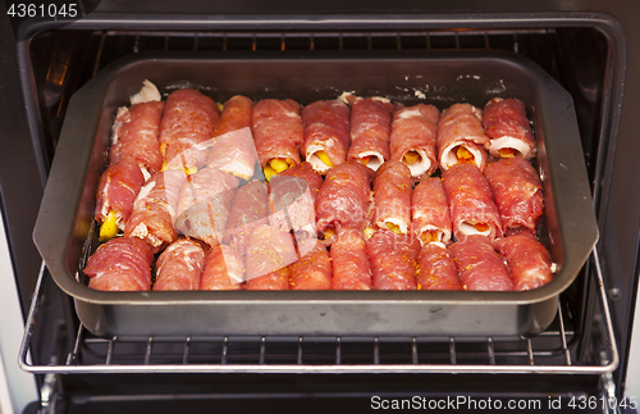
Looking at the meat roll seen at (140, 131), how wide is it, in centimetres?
4
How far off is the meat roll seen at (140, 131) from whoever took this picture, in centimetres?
80
